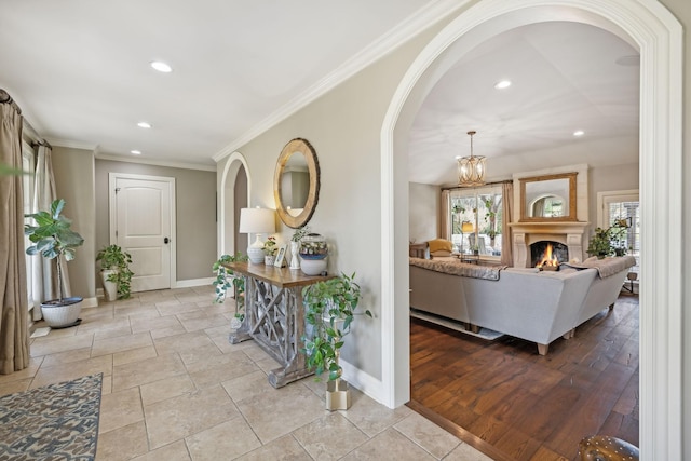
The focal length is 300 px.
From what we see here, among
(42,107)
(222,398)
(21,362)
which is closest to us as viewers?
(222,398)

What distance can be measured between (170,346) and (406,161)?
9.53 feet

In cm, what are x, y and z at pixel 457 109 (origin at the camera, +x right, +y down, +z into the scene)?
(145, -157, 395)

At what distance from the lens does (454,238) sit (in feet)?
26.9

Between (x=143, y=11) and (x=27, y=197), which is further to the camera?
(x=27, y=197)

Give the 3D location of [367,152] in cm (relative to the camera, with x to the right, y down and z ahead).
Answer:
(16, -57, 222)

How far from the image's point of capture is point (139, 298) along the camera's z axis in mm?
5016

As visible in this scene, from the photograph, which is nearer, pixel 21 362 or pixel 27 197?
pixel 21 362

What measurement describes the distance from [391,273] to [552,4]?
158 centimetres

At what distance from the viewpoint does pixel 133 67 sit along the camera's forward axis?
2.35 metres

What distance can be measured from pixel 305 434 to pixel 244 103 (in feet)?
9.44

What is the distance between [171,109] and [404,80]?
2.56 metres

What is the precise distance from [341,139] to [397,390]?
1901 mm

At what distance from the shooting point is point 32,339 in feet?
10.7

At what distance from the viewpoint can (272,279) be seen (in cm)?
236

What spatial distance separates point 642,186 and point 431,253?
628cm

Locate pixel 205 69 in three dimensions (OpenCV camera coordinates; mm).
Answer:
(-1098, -1264, 2393)

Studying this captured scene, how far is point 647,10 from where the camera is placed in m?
1.11

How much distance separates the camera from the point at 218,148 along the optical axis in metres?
4.79

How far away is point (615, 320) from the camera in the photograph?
3.88 metres

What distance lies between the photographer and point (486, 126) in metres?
4.63

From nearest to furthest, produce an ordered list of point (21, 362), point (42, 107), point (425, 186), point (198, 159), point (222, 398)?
point (222, 398), point (21, 362), point (42, 107), point (198, 159), point (425, 186)

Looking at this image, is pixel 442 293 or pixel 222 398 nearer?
pixel 222 398
